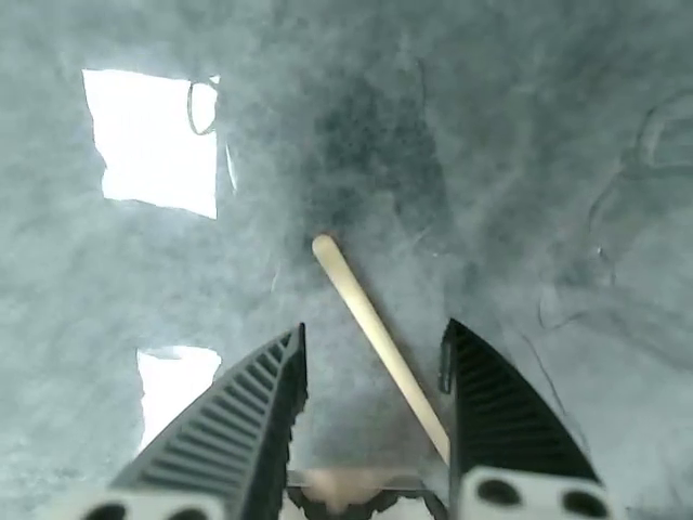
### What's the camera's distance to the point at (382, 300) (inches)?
5.5 inches

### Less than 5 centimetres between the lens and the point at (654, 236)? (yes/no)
No

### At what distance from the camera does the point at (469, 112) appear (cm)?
11.0 centimetres

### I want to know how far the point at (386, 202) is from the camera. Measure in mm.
123 millimetres

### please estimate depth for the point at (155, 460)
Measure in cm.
8.4 centimetres

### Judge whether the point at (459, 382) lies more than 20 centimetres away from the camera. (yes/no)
No

